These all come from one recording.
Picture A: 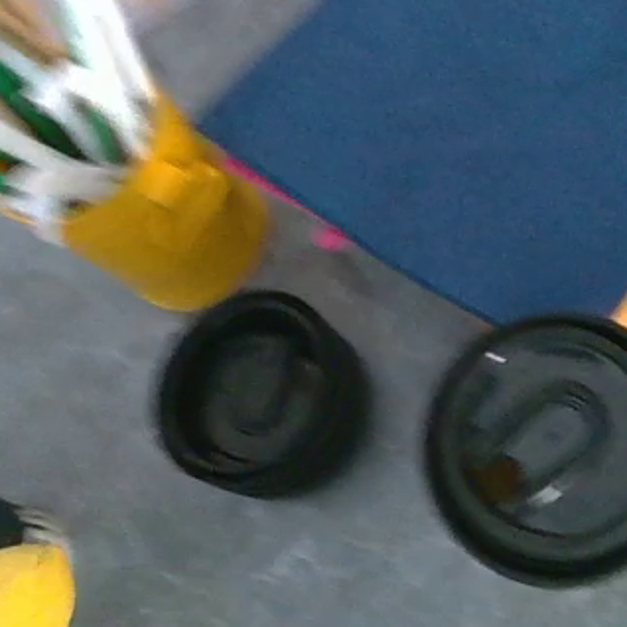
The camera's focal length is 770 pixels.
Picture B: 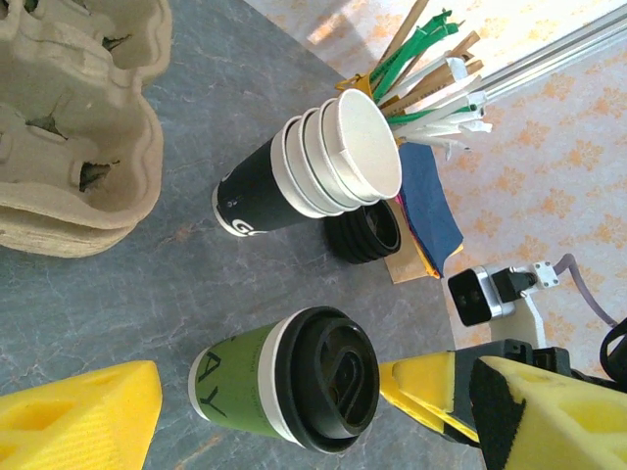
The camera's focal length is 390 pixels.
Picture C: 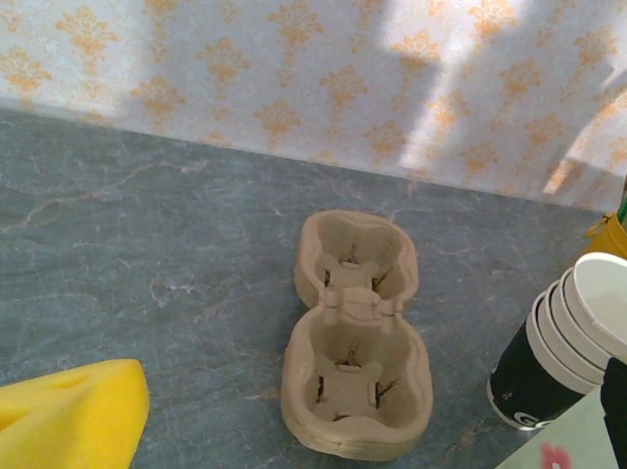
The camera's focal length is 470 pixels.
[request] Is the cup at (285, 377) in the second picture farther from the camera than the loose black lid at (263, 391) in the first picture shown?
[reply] nope
